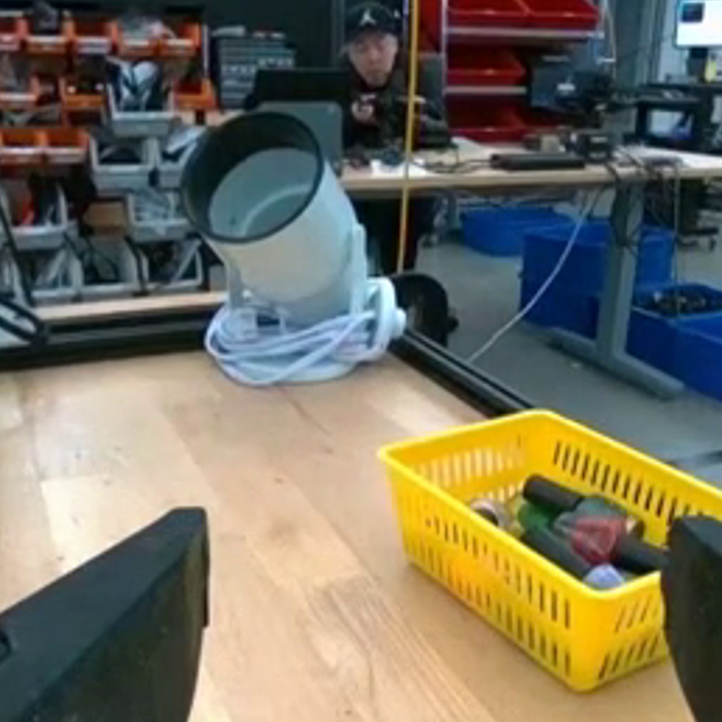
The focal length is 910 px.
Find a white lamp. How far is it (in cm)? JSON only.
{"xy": [309, 320], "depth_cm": 69.9}
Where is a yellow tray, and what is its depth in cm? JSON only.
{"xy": [589, 633], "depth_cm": 34.3}
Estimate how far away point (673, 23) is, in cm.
488.2
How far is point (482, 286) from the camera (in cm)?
369.9
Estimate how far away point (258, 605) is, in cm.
41.4
